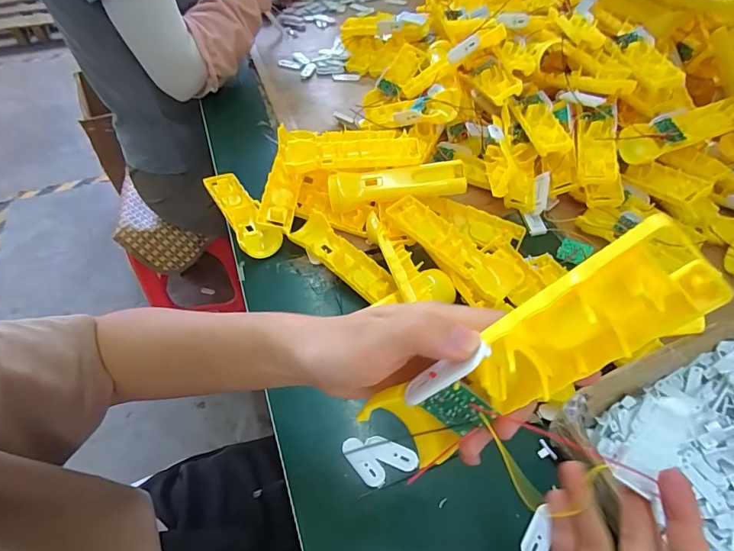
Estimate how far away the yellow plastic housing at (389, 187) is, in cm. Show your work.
Edges: (328, 196), (465, 174)
Actual span ≈ 16.8 cm
Span in the image = √((465 − 328)² + (196 − 174)²) = 139 px
Focal length ≈ 430 px
Depth = focal length × actual span ÷ span in the image = 430 × 16.8 ÷ 139 = 52.0 cm
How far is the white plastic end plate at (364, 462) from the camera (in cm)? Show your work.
Edges: (373, 437), (373, 488)
Actual span ≈ 4.6 cm
Span in the image = 488 − 437 = 51 px
Depth = focal length × actual span ÷ span in the image = 430 × 4.6 ÷ 51 = 38.8 cm
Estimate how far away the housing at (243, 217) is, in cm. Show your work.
Edges: (223, 173), (270, 257)
Actual span ≈ 12.6 cm
Span in the image = √((270 − 223)² + (257 − 173)²) = 96 px
Depth = focal length × actual span ÷ span in the image = 430 × 12.6 ÷ 96 = 56.4 cm
